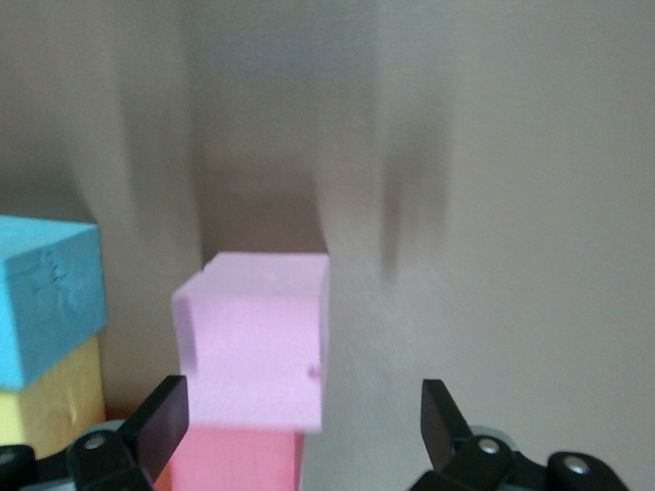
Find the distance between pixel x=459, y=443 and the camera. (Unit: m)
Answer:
0.111 m
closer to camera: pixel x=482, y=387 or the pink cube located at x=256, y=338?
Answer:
the pink cube located at x=256, y=338
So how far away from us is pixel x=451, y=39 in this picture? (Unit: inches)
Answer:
7.1 in
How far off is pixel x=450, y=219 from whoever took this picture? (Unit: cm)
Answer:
20.3 cm
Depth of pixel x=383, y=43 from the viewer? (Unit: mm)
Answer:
182 mm
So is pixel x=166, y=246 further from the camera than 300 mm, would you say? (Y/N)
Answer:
N
